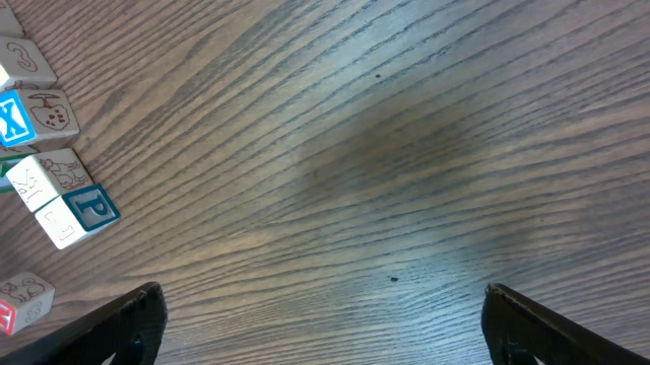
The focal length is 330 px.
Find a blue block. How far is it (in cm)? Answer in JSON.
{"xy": [16, 128], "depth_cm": 20.1}
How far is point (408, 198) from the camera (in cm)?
19.0
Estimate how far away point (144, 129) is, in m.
0.217
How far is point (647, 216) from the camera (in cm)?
16.6
